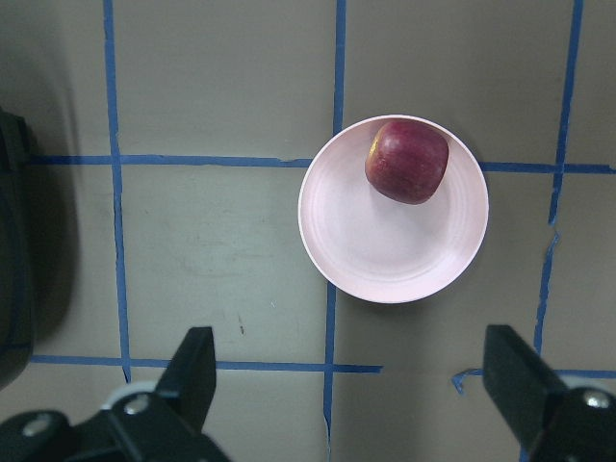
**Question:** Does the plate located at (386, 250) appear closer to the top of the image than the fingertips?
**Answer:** yes

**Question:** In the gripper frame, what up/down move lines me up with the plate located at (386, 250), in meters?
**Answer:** 0.05m down

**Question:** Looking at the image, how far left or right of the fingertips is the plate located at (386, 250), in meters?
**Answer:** 0.06m to the right

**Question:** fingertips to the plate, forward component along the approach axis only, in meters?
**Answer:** 0.33m

